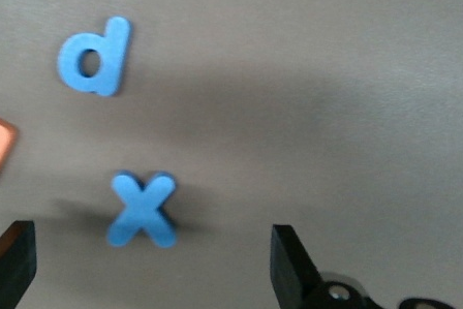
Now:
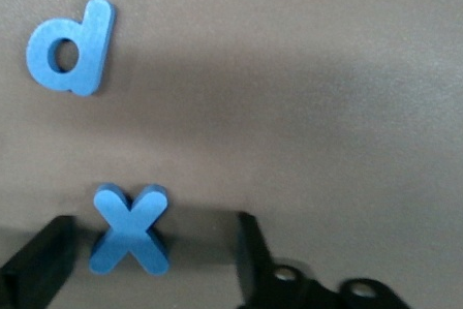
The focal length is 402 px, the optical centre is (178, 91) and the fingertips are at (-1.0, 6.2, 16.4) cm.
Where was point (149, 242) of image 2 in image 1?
[158, 219]
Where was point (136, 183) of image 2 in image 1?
[148, 170]
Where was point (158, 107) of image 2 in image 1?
[167, 107]
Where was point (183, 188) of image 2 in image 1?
[188, 174]
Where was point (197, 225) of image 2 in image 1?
[200, 205]
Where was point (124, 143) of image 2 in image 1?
[138, 136]
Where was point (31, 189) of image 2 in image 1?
[59, 175]
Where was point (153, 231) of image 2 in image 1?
[162, 210]
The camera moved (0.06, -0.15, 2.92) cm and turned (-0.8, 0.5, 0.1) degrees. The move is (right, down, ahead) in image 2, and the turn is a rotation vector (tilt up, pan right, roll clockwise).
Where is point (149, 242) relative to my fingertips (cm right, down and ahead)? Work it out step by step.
Same point in image 1: (158, 219)
Lens distortion: small
Without the rotation = (158, 219) rotated by (0.8, -0.5, -0.1) degrees = (155, 213)
Parallax in y = 213 - 242 = -29 px
Pixels from centre = 213 - 91 = 122 px
Depth = (focal length * move down - pixels from centre * move ahead) / parallax = (402 * (-0.15) - 122 * 2.92) / (-29) = (-60.3 - 356.24) / (-29) = -416.54 / (-29) = 14.4 cm
Right of the camera = (x - centre x) * depth / focal length = (149 - 178) * 14.4 / 402 = -1.0 cm
Down from the camera = (y - centre y) * depth / focal length = (242 - 91) * 14.4 / 402 = 5.4 cm
Offset = (right, down, depth) - fingertips = (-1.0, 5.4, 14.4) - (-1.0, 6.2, 16.4) = (0.0, -0.8, -2.0) cm
Is that point where the fingertips would close? maybe
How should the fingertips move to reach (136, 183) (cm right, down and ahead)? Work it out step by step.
Same point in image 1: (148, 170)
Lens distortion: small
Without the rotation = (148, 170) rotated by (0.8, -0.5, -0.1) degrees = (145, 164)
Parallax in y = 164 - 183 = -19 px
Pixels from centre = 164 - 91 = 73 px
Depth = (focal length * move down - pixels from centre * move ahead) / parallax = (402 * (-0.15) - 73 * 2.92) / (-19) = (-60.3 - 213.16) / (-19) = -273.46 / (-19) = 14.4 cm
Right of the camera = (x - centre x) * depth / focal length = (136 - 178) * 14.4 / 402 = -1.5 cm
Down from the camera = (y - centre y) * depth / focal length = (183 - 91) * 14.4 / 402 = 3.3 cm
Offset = (right, down, depth) - fingertips = (-1.5, 3.3, 14.4) - (-1.0, 6.2, 16.4) = (-0.5, -2.9, -2.0) cm
Is that point where the fingertips would close? no
